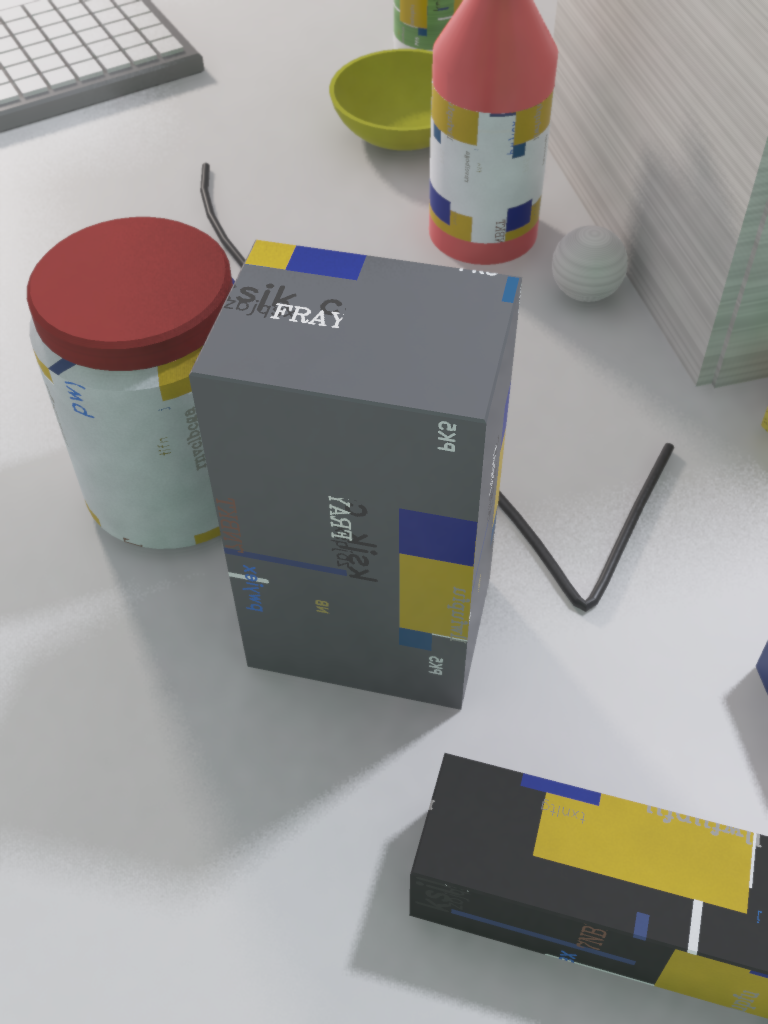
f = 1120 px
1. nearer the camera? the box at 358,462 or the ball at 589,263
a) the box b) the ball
a) the box
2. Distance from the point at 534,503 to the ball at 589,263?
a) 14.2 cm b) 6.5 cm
a) 14.2 cm
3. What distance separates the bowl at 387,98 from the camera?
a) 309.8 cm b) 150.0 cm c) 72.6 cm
c) 72.6 cm
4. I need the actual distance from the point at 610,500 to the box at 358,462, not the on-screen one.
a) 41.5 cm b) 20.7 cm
b) 20.7 cm
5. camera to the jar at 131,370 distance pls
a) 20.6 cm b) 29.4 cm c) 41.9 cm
c) 41.9 cm
